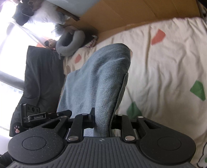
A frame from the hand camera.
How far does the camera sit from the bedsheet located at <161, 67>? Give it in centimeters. 25.6
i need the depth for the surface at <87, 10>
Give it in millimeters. 484
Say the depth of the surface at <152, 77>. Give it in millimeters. 275
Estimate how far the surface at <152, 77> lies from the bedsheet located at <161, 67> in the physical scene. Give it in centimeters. 4.7
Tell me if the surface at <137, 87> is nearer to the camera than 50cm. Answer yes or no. yes
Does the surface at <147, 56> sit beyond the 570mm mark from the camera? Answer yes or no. no
